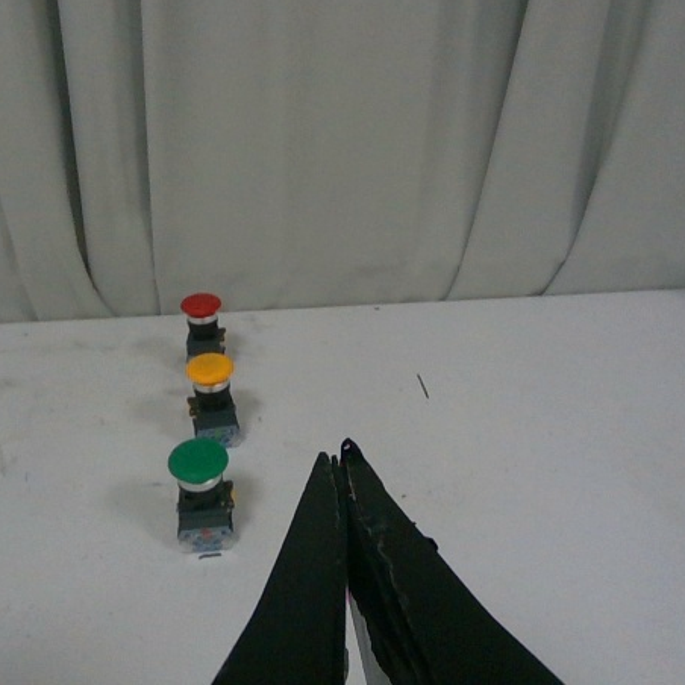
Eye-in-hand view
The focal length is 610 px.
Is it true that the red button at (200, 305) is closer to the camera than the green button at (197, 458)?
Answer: No.
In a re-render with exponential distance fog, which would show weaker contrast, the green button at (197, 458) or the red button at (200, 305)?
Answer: The red button.
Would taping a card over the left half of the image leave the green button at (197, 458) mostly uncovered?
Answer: No.
